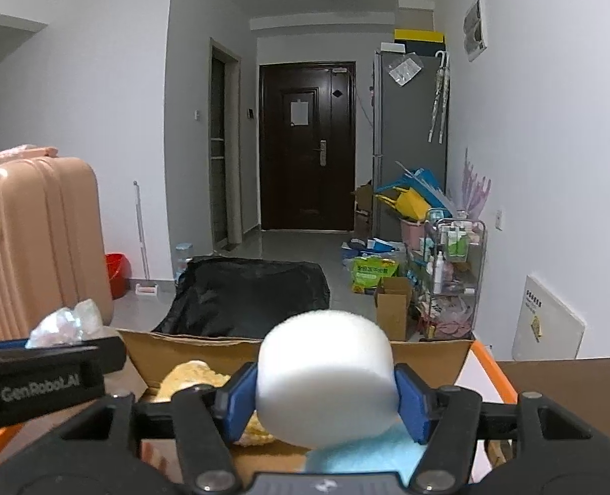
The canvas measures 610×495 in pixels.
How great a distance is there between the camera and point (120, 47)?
2286 mm

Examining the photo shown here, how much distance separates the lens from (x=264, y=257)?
3667mm

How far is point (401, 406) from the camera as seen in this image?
0.365ft

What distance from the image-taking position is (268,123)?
4478mm

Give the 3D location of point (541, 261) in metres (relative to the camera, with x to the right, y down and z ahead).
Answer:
(0.782, 0.031, 1.067)

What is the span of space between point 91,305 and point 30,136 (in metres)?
3.495

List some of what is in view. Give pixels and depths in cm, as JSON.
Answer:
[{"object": "white walls", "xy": [552, 146], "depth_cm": 98.2}]

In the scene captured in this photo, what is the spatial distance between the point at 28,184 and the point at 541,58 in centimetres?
139.9

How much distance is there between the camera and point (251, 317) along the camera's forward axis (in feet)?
3.678

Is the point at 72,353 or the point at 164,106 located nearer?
the point at 72,353

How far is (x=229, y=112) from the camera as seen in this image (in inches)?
149.13

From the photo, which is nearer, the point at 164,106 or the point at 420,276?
the point at 420,276

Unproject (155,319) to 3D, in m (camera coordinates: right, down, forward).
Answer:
(-1.000, 0.459, 2.325)

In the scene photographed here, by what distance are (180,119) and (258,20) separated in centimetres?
218.1

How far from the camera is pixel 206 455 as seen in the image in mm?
62

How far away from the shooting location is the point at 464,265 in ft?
5.634

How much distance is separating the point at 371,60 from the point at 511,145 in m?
3.262

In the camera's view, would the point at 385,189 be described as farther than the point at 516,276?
Yes
